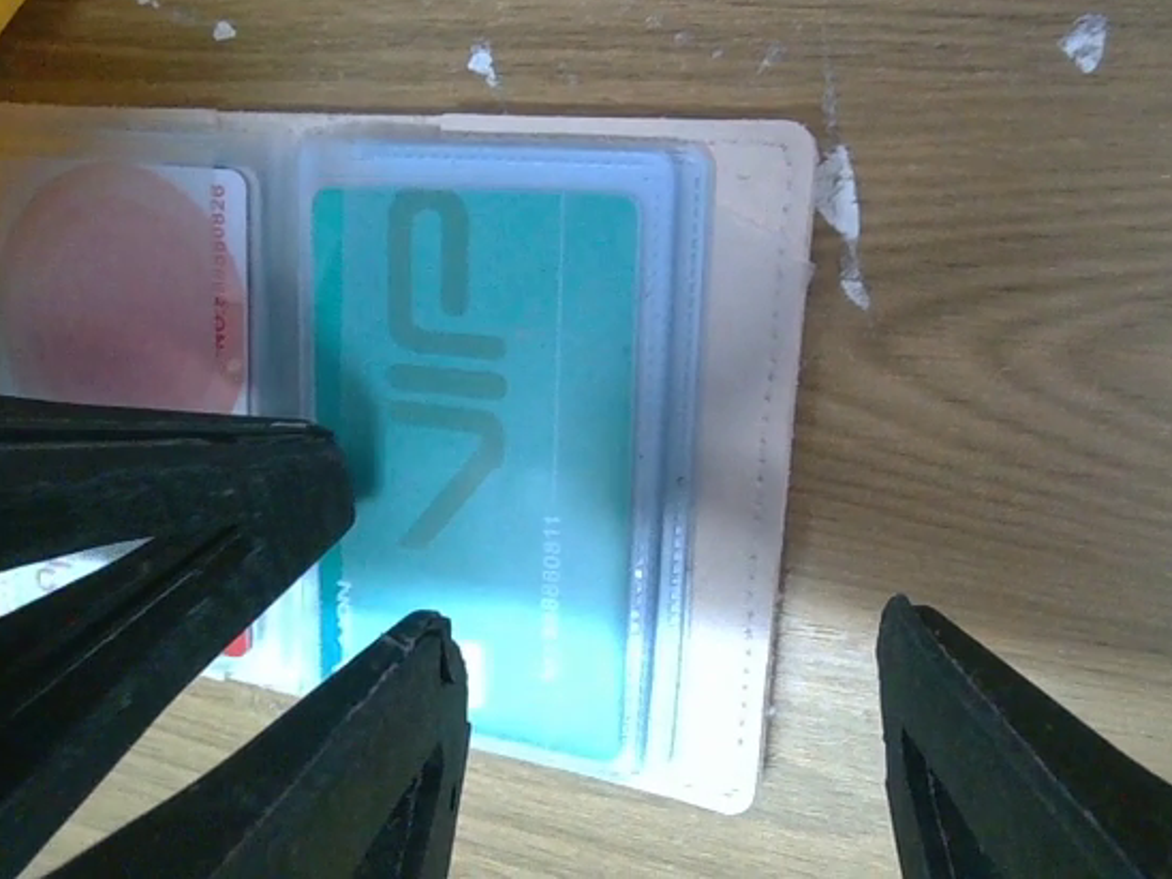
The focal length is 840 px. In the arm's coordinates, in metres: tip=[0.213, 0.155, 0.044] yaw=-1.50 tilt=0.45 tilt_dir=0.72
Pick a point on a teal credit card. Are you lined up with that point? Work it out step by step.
Teal credit card: at (477, 321)
Going straight down, the gripper lands at: (736, 559)
Error right in the image ≈ -0.041 m
Error up in the image ≈ 0.036 m
Image right, in the arm's axes = (cos(yaw), sin(yaw)) = (cos(-1.50), sin(-1.50)) = (0.071, -0.997)
Image up, in the arm's axes = (-sin(yaw), cos(yaw)) = (0.997, 0.071)
Move = error right × image right + error up × image up = -0.041 × (0.071, -0.997) + 0.036 × (0.997, 0.071) = (0.033, 0.043) m
Target = tip + move = (0.213, 0.155) + (0.033, 0.043) = (0.246, 0.198) m
Length of the move = √(0.033² + 0.043²) = 0.054 m
Lined up (within 0.02 m)? 0.054 ≥ 0.02, so no
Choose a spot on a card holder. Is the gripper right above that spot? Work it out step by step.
Card holder: at (540, 317)
Going straight down, the gripper lands at: (736, 559)
Error right in the image ≈ -0.030 m
Error up in the image ≈ 0.037 m
Image right, in the arm's axes = (cos(yaw), sin(yaw)) = (cos(-1.50), sin(-1.50)) = (0.071, -0.997)
Image up, in the arm's axes = (-sin(yaw), cos(yaw)) = (0.997, 0.071)
Move = error right × image right + error up × image up = -0.030 × (0.071, -0.997) + 0.037 × (0.997, 0.071) = (0.035, 0.033) m
Target = tip + move = (0.213, 0.155) + (0.035, 0.033) = (0.248, 0.188) m
Length of the move = √(0.035² + 0.033²) = 0.048 m
Lined up (within 0.02 m)? 0.048 ≥ 0.02, so no
